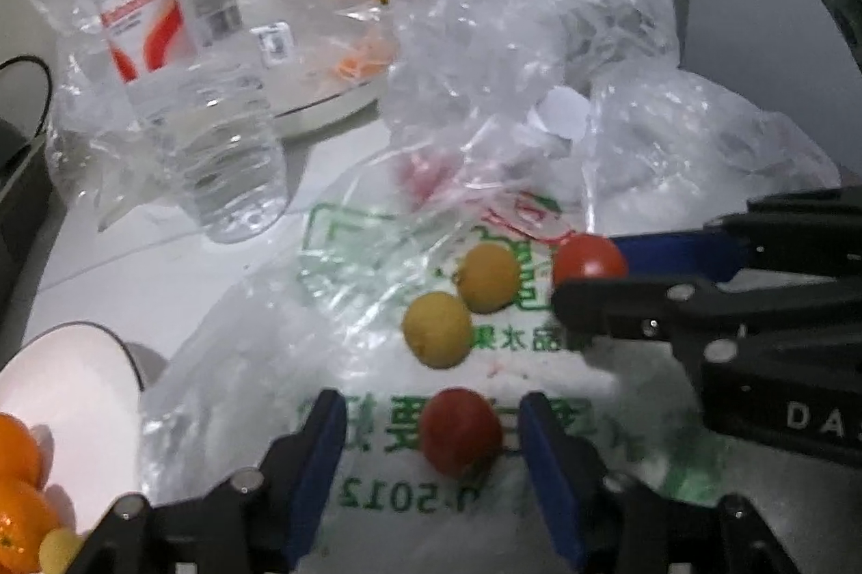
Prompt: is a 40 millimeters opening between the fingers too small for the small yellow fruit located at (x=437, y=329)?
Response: No

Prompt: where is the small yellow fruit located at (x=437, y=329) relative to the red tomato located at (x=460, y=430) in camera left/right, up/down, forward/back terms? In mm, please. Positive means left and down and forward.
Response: (6, -27, 29)

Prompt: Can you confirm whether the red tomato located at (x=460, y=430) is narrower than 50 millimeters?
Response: Yes

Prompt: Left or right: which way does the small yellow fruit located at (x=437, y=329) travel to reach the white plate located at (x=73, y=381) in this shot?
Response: left

